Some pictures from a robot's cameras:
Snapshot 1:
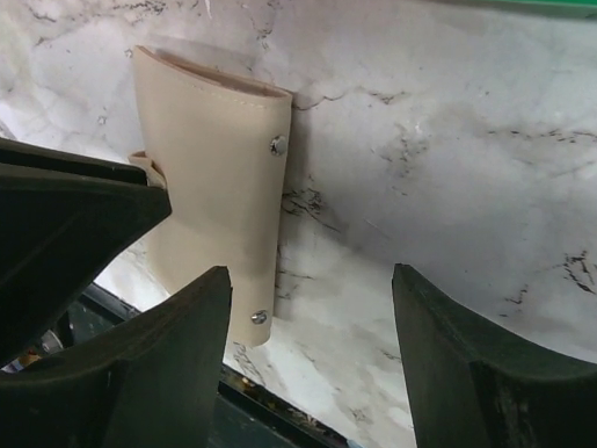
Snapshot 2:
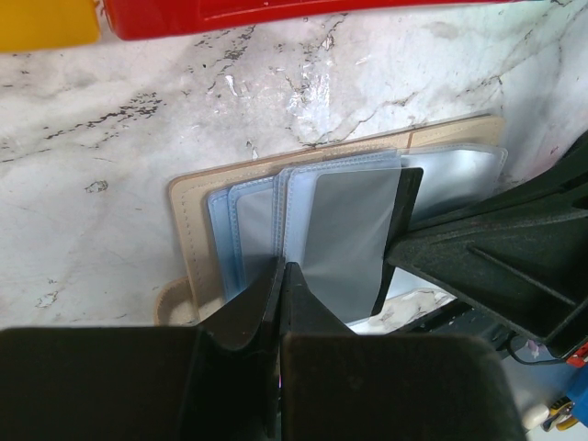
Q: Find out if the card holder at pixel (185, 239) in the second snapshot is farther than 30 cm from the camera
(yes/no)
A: no
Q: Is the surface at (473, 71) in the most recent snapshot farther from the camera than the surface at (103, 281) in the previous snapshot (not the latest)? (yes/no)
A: no
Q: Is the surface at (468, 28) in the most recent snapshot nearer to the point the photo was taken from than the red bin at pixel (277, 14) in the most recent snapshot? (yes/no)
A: no
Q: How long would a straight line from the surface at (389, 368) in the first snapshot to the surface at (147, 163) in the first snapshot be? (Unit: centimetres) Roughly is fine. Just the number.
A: 13
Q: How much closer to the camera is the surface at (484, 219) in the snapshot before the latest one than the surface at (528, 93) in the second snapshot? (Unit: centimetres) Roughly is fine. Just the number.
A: 5
